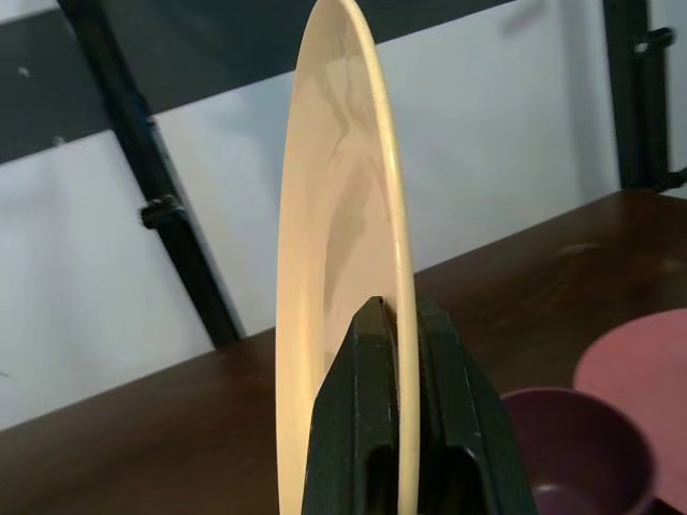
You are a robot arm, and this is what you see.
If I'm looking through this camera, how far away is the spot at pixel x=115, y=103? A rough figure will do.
0.61 metres from the camera.
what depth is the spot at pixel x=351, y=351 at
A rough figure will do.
0.08 metres from the camera.
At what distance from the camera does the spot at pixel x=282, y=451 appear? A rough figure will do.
0.21 metres.
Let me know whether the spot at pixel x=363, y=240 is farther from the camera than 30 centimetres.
No.
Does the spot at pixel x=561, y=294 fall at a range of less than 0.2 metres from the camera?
No.
